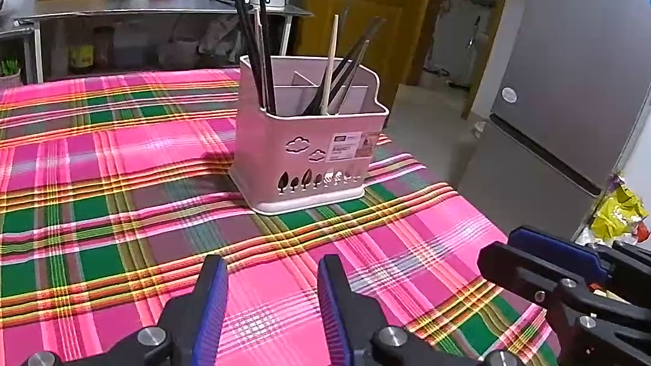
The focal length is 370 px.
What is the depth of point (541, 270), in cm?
12.3
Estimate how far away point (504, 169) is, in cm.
109.6
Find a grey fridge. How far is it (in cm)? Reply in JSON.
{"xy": [577, 94], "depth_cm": 82.7}
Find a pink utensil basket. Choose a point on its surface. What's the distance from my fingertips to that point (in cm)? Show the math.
Where the fingertips would meet: at (274, 266), depth ≈ 13.1 cm
Pink utensil basket: at (291, 162), depth ≈ 36.8 cm
Forward = object depth - fingertip depth = 36.8 - 13.1 = 23.7 cm
Right of the fingertips ≈ 1.6 cm
Down from the fingertips ≈ -4.1 cm
Straight-line distance = √(forward² + right² + down²) = √(23.7² + 1.6² + (-4.1)²) = 24.1 cm
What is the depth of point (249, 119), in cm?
37.5
